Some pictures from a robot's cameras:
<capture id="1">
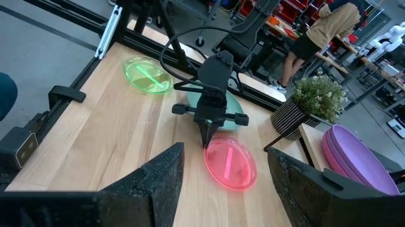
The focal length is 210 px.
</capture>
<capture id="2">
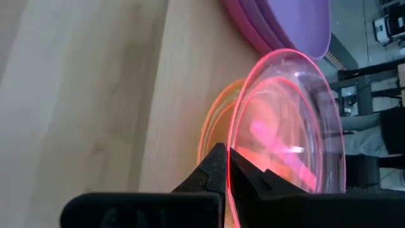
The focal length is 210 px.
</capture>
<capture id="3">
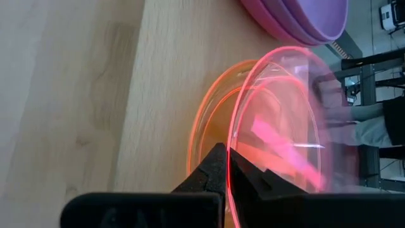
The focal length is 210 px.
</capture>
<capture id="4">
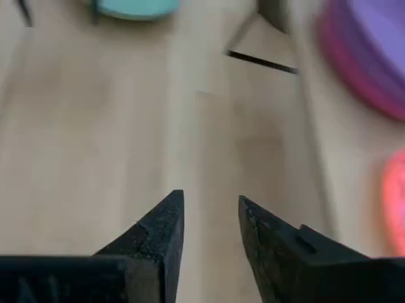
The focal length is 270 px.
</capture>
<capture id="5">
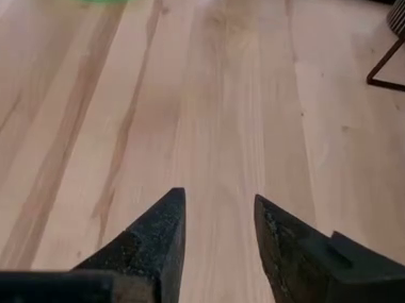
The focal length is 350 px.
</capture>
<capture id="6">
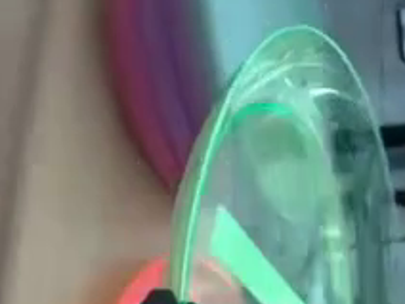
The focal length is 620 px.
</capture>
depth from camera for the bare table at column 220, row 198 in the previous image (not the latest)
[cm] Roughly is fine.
about 32 cm
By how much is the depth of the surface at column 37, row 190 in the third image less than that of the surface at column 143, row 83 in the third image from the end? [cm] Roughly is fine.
18 cm
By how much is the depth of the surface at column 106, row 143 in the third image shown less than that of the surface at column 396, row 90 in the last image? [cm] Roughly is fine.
464 cm
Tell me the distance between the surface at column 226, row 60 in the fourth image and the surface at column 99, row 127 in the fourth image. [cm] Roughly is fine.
about 24 cm
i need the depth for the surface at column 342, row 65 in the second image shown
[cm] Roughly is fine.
about 312 cm
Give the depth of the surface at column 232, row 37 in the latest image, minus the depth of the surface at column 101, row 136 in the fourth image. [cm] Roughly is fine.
-6 cm
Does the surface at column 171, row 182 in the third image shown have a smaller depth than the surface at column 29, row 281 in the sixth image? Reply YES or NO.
NO
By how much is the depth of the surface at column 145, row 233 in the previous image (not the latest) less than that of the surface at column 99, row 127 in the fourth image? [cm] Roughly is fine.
25 cm
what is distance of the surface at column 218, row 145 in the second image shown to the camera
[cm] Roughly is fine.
about 10 cm
